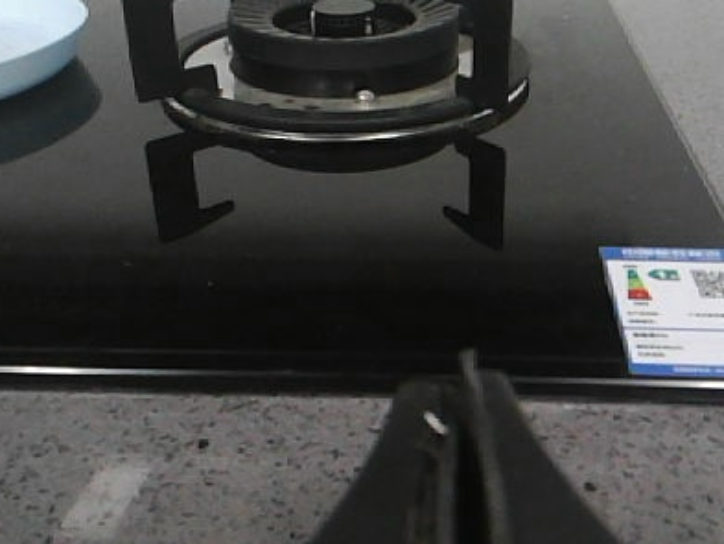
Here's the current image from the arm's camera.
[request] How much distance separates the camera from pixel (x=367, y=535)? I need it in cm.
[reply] 8.0 cm
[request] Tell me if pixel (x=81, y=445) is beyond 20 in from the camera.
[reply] no
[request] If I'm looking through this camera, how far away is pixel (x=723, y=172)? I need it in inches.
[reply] 13.8 in
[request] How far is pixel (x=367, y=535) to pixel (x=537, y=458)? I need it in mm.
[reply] 21 mm
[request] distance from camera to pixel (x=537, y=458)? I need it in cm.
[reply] 9.1 cm
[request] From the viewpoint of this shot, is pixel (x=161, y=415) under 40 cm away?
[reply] yes
